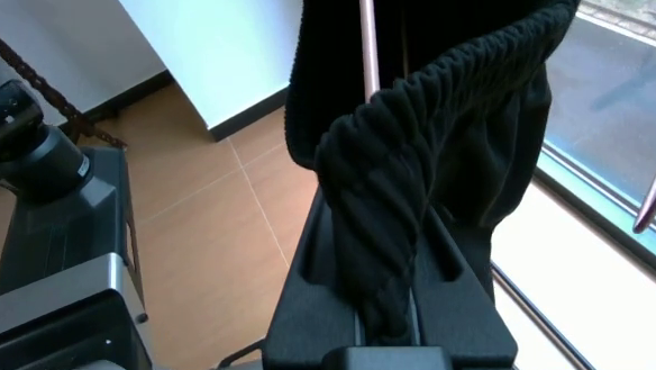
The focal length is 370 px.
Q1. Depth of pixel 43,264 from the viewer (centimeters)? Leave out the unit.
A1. 42.4

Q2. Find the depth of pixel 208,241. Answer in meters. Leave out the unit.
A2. 1.471

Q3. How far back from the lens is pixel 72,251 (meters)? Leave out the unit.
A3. 0.430

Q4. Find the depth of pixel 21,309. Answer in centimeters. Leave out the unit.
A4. 39.3

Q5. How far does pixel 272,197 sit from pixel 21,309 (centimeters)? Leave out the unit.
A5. 112.7

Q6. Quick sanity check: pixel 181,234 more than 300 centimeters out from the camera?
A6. No.

